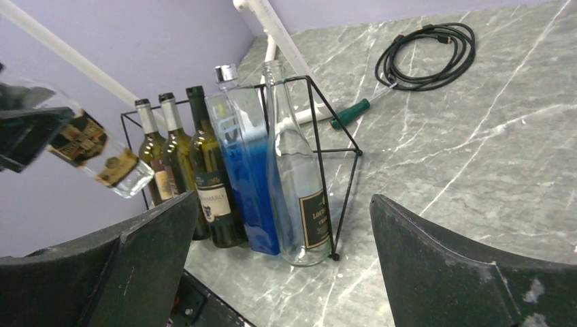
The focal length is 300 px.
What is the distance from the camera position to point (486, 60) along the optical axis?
20.21 inches

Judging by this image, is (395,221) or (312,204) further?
(312,204)

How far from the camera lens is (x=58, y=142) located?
1.165 ft

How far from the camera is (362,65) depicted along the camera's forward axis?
2.176 ft

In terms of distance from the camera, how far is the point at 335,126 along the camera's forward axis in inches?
23.45

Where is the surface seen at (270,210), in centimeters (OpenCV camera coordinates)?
(-3.8, 7.8, 47.5)

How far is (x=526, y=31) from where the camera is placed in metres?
0.502

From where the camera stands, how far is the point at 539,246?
0.354 m

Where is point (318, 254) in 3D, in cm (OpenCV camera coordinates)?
(3.7, 13.5, 43.4)

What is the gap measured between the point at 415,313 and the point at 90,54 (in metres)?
0.815

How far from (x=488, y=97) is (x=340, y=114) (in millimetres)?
250

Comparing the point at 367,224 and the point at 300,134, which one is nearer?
the point at 300,134

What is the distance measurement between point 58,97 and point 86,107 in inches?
15.50

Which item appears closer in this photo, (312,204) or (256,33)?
(312,204)

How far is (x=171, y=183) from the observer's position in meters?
0.572

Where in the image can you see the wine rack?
(333, 114)

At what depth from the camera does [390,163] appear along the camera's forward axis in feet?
1.671

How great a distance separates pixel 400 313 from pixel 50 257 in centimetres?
10.8
